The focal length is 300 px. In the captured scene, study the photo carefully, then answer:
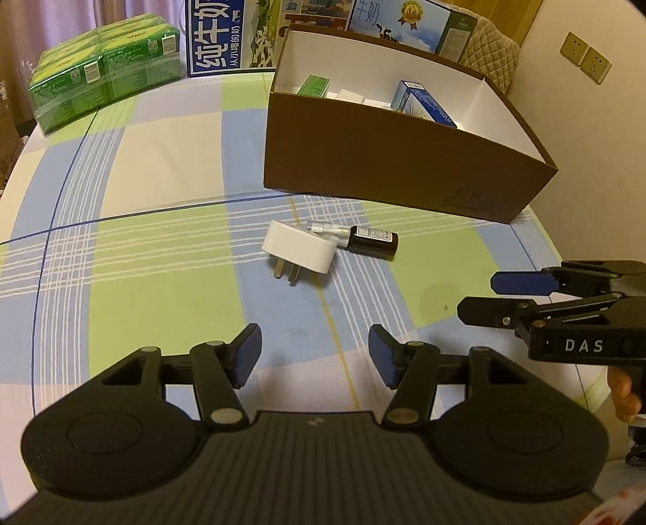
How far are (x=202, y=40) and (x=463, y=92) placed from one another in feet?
1.489

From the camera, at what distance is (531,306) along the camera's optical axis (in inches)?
5.37

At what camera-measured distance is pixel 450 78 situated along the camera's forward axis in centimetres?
40.8

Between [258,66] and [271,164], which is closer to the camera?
[271,164]

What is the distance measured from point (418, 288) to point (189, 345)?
22.0 centimetres

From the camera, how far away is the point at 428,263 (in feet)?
1.008

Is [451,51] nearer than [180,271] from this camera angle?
No

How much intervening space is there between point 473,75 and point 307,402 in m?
0.539

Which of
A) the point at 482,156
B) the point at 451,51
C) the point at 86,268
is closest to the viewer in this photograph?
the point at 86,268

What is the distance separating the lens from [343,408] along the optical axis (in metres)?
0.217

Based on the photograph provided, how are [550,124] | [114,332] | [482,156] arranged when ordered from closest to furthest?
[114,332], [482,156], [550,124]

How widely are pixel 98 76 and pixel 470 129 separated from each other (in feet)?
2.085

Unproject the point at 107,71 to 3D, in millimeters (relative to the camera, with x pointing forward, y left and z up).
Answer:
(313, 321, 286)

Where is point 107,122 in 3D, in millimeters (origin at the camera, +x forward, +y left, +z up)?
(344, 317, 206)

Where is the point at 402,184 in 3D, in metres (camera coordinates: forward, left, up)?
(0.312, -0.095, 0.079)

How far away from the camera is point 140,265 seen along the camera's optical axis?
9.84 inches

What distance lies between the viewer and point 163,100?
1.263 ft

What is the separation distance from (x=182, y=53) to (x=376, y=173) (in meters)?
0.408

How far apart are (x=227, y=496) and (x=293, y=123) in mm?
262

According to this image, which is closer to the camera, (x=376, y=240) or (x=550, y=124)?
(x=376, y=240)

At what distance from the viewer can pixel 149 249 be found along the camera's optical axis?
0.853ft

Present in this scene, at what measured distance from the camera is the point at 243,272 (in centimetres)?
26.6

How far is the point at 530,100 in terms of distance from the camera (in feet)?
2.261
